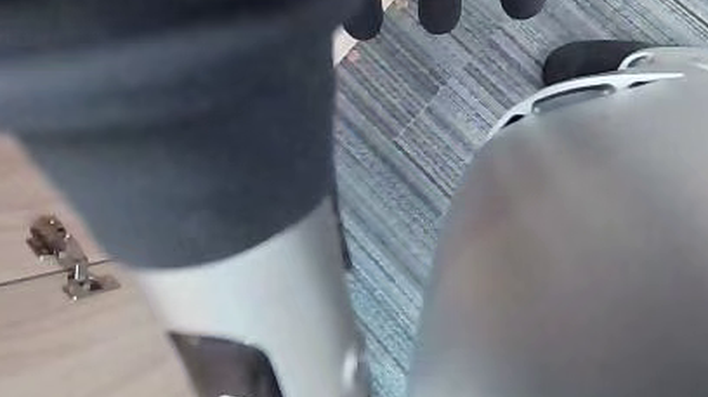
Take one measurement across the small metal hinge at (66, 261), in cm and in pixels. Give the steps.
Real span ≈ 9.5 cm
Edge pixels: (32, 223), (95, 292)
Apparent span = √((95 − 32)² + (292 − 223)²) = 93 px
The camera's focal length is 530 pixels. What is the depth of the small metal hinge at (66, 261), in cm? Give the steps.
Depth = focal length × real span / apparent span = 530 × 9.5 / 93 = 54.1 cm
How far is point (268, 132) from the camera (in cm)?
5.4
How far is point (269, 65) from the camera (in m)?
0.050
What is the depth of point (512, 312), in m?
0.126
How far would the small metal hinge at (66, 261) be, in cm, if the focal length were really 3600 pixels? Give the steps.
Depth = focal length × real span / apparent span = 3600 × 9.5 / 93 = 367.7 cm
